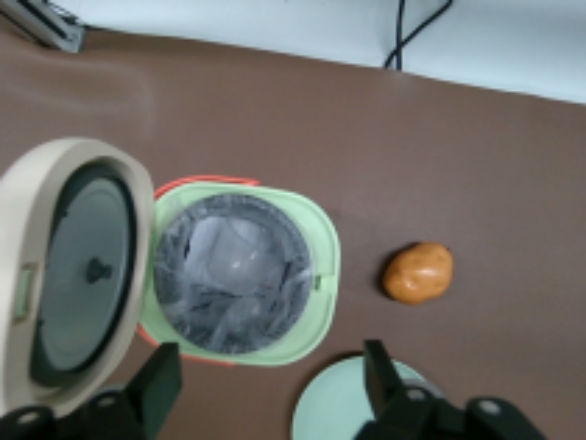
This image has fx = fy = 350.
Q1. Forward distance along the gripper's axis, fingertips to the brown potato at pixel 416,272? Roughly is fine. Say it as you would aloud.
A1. twenty-seven centimetres

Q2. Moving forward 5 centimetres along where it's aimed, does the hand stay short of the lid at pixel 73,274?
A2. yes

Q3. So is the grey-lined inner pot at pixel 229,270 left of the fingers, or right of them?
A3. left

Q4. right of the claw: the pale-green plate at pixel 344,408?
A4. yes

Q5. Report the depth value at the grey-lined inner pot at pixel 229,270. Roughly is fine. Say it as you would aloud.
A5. thirty-one centimetres

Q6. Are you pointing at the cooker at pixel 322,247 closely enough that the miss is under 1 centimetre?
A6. no

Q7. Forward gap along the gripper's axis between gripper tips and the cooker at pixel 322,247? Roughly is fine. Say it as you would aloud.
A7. fifteen centimetres

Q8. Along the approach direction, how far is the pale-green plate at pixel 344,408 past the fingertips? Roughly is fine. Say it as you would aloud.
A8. twenty-eight centimetres

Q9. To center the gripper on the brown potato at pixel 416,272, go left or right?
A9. right

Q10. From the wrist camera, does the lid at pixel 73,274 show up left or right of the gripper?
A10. left

